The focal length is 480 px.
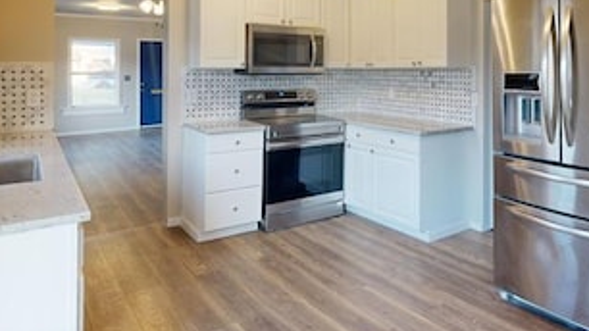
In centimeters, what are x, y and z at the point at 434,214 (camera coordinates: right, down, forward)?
(114, 39, 378)

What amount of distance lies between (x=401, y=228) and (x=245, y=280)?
1359 millimetres

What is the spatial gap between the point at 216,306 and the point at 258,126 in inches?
63.4

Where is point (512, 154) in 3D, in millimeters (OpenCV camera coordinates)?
(1216, -54, 2492)

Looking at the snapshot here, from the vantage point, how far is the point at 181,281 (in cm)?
333

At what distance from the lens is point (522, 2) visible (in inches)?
91.8

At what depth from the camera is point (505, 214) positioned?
2.58m

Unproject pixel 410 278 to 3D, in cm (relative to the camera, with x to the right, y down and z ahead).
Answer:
(77, 72, 311)

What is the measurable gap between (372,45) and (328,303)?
2.44m

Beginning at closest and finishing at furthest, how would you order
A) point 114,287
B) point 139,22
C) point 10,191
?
point 10,191 → point 114,287 → point 139,22

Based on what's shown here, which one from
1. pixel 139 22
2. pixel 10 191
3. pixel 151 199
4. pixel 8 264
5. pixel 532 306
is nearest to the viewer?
pixel 8 264

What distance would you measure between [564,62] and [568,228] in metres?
0.83

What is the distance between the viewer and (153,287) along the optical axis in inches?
129

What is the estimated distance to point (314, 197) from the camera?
4.37 meters

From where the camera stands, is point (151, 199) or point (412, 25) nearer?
point (412, 25)

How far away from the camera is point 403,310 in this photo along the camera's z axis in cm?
272

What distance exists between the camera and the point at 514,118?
2.48 m

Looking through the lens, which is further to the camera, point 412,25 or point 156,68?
point 156,68

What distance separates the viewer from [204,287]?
3.22m

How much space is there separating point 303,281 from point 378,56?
2.14 m

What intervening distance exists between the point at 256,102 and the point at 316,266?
1789mm

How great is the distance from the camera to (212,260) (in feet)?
12.0

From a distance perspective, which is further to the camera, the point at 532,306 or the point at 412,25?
the point at 412,25
